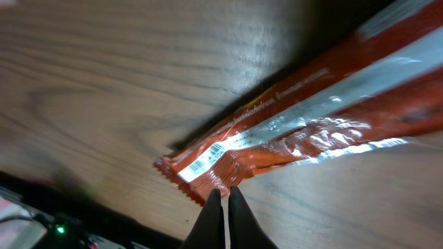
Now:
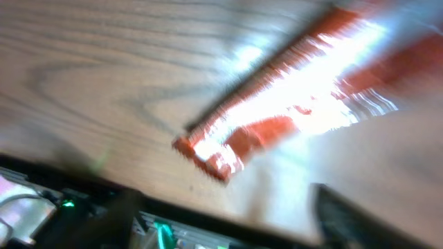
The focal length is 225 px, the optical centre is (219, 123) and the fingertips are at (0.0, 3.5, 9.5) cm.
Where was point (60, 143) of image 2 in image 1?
[57, 166]
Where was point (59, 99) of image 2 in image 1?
[55, 122]
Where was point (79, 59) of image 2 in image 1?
[75, 85]
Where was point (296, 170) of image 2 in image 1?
[298, 210]
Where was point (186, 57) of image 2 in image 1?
[180, 88]
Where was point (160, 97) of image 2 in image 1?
[155, 127]
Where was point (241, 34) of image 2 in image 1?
[237, 66]
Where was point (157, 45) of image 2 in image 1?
[151, 75]
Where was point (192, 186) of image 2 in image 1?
[187, 220]
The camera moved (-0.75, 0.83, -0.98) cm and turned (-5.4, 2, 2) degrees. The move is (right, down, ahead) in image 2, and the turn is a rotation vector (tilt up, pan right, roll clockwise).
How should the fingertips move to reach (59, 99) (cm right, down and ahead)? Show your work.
In image 1: (55, 122)
Lens distortion: small
With the camera's turn undone = (55, 122) rotated by (5.4, -2, -2) degrees = (42, 106)
Shift in x = 42 - 59 = -17 px
Pixels from centre = 42 - 219 = -177 px
Depth = (focal length × move right - pixels from centre × move ahead) / shift = (225 × (-0.75) - (-177) × (-0.98)) / (-17) = (-168.75 - 173.46) / (-17) = -342.21 / (-17) = 20.1 cm
Right of the camera ≈ -14.5 cm
Down from the camera ≈ -2.2 cm
From the fingertips = (right, down, depth) - fingertips = (-14.5, -2.2, 20.1) - (0.0, 3.5, 9.5) = (-14.5, -5.7, 10.6) cm
Is that point where the fingertips would close? no
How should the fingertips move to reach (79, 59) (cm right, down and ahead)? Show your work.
In image 1: (75, 85)
Lens distortion: small
With the camera's turn undone = (75, 85) rotated by (5.4, -2, -2) degrees = (59, 67)
Shift in x = 59 - 79 = -20 px
Pixels from centre = 59 - 219 = -160 px
Depth = (focal length × move right - pixels from centre × move ahead) / shift = (225 × (-0.75) - (-160) × (-0.98)) / (-20) = (-168.75 - 156.8) / (-20) = -325.55 / (-20) = 16.3 cm
Right of the camera = (x - centre x) × depth / focal length = (79 - 219) × 16.3 / 225 = -10.1 cm
Down from the camera = (y - centre y) × depth / focal length = (59 - 123) × 16.3 / 225 = -4.6 cm
From the fingertips = (right, down, depth) - fingertips = (-10.1, -4.6, 16.3) - (0.0, 3.5, 9.5) = (-10.1, -8.1, 6.8) cm
Is that point where the fingertips would close? no
